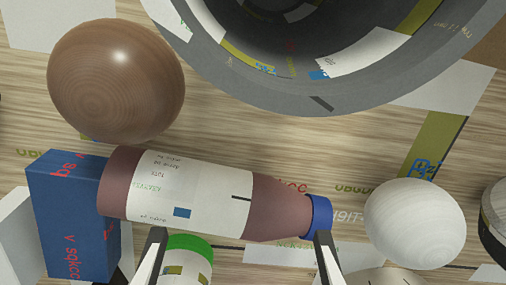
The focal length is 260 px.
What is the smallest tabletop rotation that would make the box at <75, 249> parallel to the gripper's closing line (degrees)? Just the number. 80
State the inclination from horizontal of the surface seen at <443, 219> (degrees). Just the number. 49
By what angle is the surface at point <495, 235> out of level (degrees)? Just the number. 85
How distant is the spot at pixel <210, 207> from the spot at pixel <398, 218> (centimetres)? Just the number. 10.8
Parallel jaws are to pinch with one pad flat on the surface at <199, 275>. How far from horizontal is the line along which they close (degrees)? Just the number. 0
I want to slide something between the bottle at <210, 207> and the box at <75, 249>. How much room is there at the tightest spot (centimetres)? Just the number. 0.4
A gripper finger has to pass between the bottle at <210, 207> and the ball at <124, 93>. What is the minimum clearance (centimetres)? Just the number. 1.3
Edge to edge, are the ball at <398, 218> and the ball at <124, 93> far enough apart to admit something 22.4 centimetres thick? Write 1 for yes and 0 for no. 0
